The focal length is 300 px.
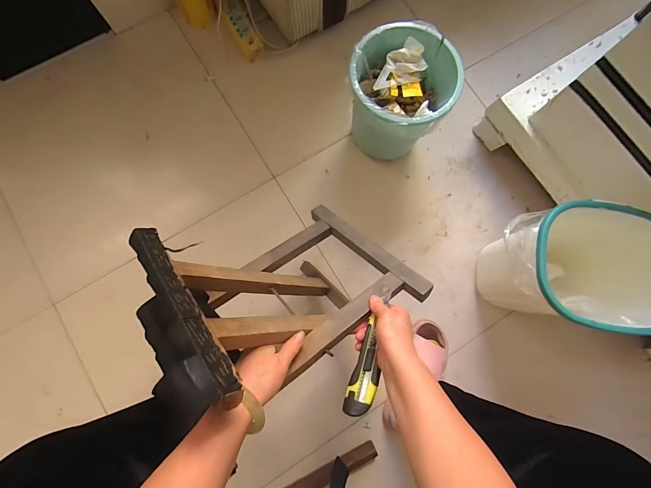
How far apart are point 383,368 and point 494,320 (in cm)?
47.8

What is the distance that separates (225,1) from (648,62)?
949 mm

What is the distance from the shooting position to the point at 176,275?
392 millimetres

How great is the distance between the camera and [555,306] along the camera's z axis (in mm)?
485

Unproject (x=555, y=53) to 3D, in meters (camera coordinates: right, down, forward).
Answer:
(0.660, -0.546, 0.873)

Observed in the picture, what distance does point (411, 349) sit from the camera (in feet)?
1.275

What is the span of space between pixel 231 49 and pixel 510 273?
0.889 metres

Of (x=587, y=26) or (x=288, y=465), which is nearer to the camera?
(x=288, y=465)

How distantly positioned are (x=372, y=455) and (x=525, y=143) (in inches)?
30.86

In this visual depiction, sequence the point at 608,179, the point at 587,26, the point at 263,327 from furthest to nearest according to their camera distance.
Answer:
the point at 587,26
the point at 608,179
the point at 263,327

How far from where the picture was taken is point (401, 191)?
0.791 meters

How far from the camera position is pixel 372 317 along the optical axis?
462 millimetres

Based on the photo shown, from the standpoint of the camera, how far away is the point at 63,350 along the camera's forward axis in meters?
0.720

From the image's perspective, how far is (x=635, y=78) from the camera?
553 millimetres

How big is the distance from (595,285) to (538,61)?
2.164 feet

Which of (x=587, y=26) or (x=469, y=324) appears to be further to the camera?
(x=587, y=26)

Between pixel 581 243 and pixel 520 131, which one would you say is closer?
pixel 581 243

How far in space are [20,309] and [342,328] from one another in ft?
5.274

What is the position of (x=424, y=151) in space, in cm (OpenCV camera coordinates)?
(26.7, -24.8, 81.9)

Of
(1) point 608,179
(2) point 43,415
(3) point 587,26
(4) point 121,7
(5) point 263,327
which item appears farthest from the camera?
(3) point 587,26

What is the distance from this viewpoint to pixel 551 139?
0.676 m

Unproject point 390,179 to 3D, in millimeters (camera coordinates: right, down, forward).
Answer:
(169, -169, 795)

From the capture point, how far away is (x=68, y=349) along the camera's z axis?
72.0cm
